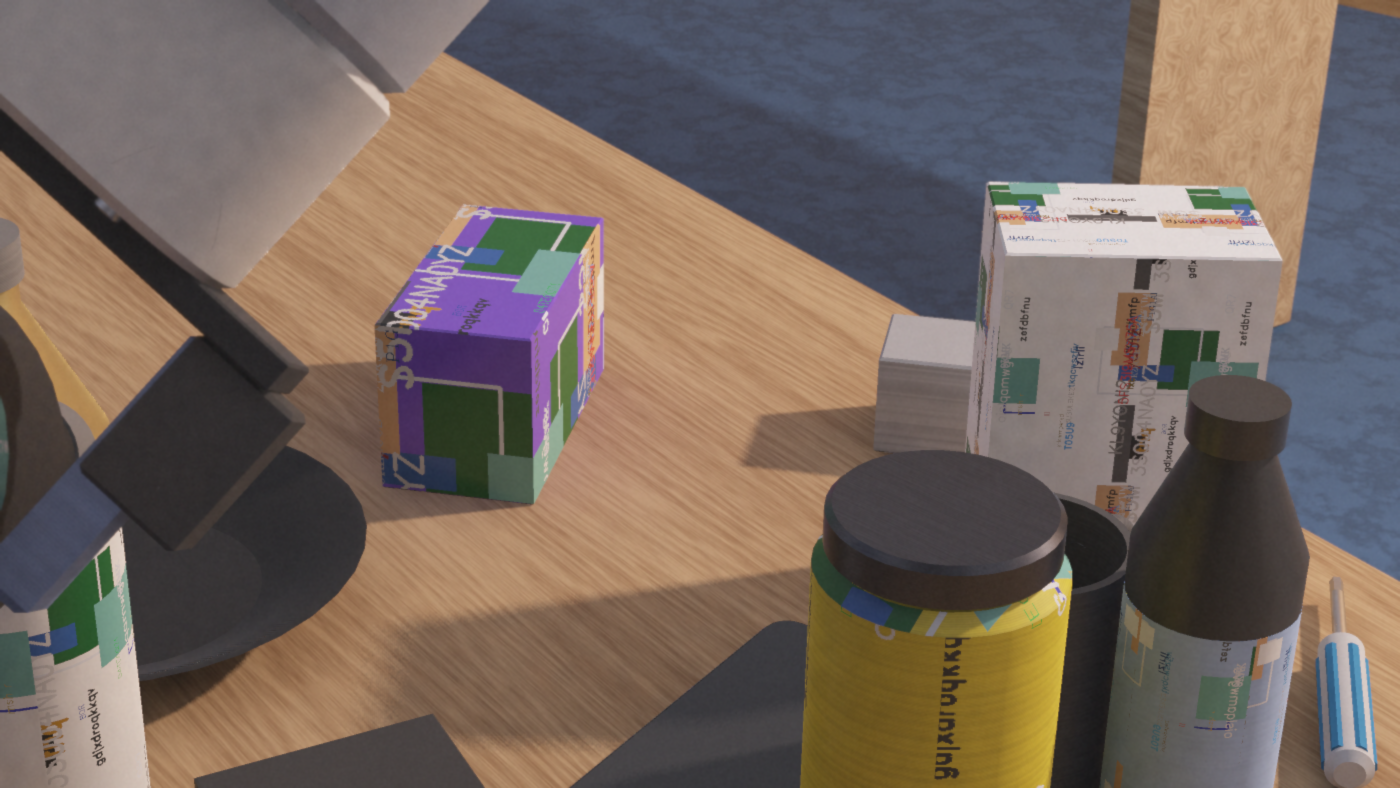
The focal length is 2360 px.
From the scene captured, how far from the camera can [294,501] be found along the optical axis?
93.5 cm

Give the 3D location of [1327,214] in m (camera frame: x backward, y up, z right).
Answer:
(-2.964, 0.225, 0.787)

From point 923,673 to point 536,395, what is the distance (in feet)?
1.091

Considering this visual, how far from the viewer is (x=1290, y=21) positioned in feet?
8.107

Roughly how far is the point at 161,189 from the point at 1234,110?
2.216 metres

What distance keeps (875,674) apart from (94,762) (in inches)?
9.74

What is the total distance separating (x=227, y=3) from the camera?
37.0cm

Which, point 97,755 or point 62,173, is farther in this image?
point 97,755

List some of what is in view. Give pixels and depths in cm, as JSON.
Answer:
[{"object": "box", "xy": [491, 353], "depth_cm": 93.8}, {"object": "block", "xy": [924, 385], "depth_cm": 99.3}]

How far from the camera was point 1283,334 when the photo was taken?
265.7cm

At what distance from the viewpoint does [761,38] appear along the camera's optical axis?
11.538 feet

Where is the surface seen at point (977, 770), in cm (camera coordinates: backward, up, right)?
(-66.9, -10.7, 7.9)

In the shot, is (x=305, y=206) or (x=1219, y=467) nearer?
(x=305, y=206)

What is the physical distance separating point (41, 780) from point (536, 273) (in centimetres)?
34.3

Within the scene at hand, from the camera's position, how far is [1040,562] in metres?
0.651

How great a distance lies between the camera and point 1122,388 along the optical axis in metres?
0.838

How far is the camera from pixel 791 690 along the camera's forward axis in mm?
839

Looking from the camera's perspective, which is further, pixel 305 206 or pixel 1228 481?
pixel 1228 481
